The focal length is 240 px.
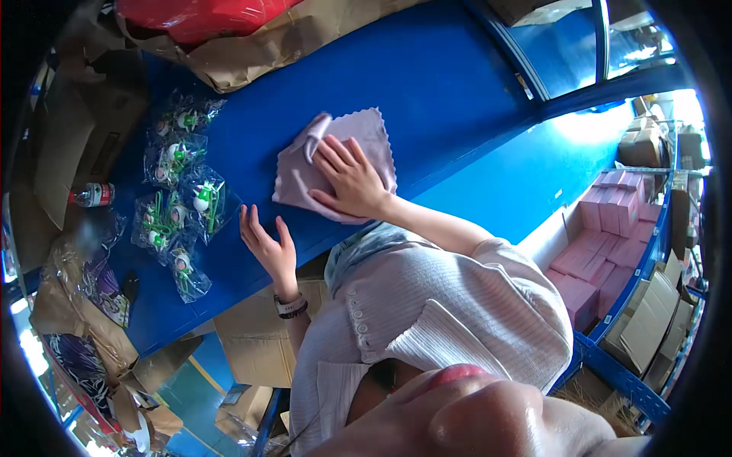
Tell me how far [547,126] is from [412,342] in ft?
8.087

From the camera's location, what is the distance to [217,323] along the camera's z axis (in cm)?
72.9

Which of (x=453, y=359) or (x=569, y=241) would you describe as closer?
(x=453, y=359)

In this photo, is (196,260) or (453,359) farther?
(196,260)

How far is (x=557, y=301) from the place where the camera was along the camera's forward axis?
0.531 ft

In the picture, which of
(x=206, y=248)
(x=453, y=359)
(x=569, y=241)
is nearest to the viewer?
(x=453, y=359)

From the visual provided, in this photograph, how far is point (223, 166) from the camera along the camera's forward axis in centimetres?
39.4

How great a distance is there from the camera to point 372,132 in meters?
0.377

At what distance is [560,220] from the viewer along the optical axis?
1.549m

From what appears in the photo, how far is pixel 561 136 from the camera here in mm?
1550

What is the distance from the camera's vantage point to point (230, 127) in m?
0.383

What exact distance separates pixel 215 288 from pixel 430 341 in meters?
0.430

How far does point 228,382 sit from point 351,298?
87.41 inches

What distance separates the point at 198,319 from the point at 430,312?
0.520 m

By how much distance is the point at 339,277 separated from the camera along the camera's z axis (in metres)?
0.473

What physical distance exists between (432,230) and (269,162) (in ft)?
1.044

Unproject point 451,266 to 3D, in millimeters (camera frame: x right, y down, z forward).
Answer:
(98, 43, 238)

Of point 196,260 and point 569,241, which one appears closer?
point 196,260

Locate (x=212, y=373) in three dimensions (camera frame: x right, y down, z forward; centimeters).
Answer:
(-132.9, 131.3, 146.3)

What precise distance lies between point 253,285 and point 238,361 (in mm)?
627

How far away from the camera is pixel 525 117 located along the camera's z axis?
1.246 ft

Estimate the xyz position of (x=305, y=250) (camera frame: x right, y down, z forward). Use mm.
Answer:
(-100, 42, 412)

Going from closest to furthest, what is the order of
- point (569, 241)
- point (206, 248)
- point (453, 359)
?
point (453, 359), point (206, 248), point (569, 241)
